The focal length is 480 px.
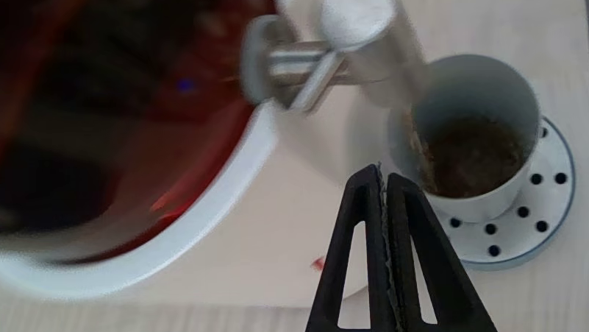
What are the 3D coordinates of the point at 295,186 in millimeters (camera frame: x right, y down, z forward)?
(1, 9, 213)

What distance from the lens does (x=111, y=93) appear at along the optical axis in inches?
6.01

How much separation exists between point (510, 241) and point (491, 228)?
0.016 meters

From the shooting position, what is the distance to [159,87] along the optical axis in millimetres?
164

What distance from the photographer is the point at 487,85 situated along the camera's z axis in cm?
24.6

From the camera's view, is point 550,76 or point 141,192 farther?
point 550,76

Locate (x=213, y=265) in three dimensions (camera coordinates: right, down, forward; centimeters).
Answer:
(-3.6, 4.5, 21.6)

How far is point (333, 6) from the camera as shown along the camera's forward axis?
14.3 centimetres

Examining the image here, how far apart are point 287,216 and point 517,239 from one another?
17.1 cm

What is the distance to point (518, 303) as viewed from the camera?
33.0cm

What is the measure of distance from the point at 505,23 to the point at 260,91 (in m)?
0.298

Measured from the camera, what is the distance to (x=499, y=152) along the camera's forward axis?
27.0cm

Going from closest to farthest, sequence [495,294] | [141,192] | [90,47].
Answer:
[90,47], [141,192], [495,294]

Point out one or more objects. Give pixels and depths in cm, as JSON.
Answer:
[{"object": "steel dispenser tap", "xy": [364, 21], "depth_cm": 14.0}, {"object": "grey cup", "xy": [489, 82], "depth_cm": 24.5}, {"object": "round perforated drip tray", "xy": [547, 204], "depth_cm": 29.9}]

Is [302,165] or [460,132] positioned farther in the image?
[460,132]

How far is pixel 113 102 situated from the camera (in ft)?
0.506

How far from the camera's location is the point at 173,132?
172 mm

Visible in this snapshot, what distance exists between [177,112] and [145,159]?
0.020m
